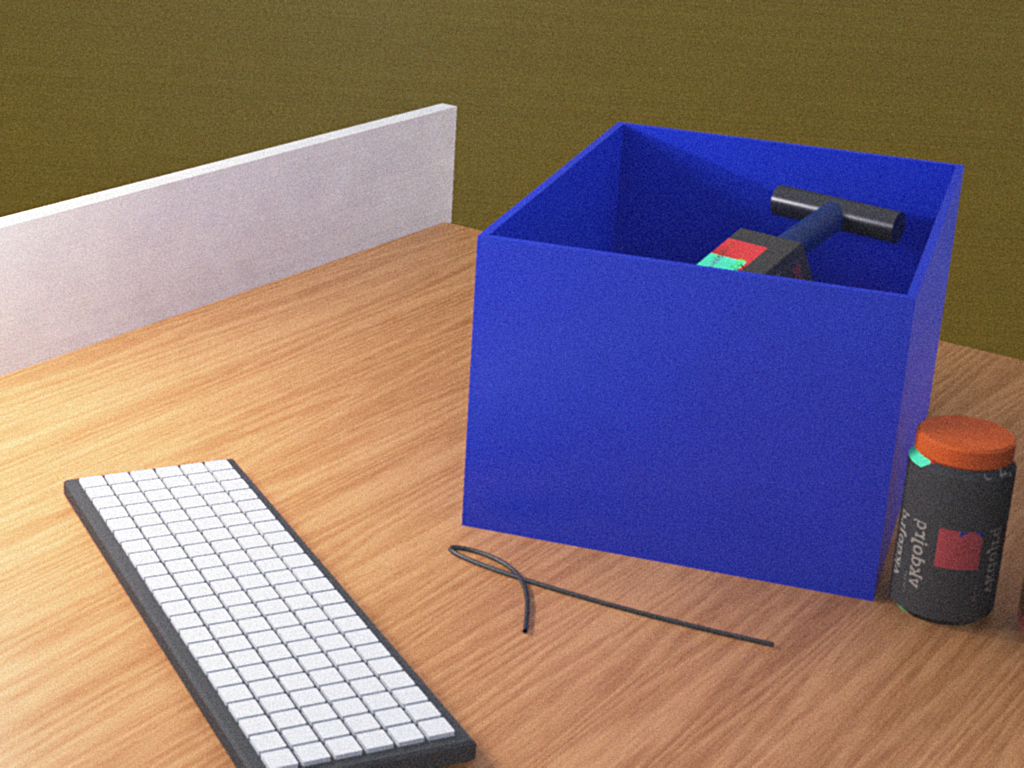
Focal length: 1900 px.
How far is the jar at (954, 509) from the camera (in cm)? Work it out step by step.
Actual size ≈ 14.1 cm
Opposite edges: (935, 623), (970, 417)
Size in the image = √((970 − 935)² + (623 − 417)²) = 209 px
Distance = focal length × actual size ÷ size in the image = 1900 × 14.1 ÷ 209 = 128.2 cm
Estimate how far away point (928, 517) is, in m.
1.26
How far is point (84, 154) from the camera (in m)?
3.82
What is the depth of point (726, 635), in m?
1.25
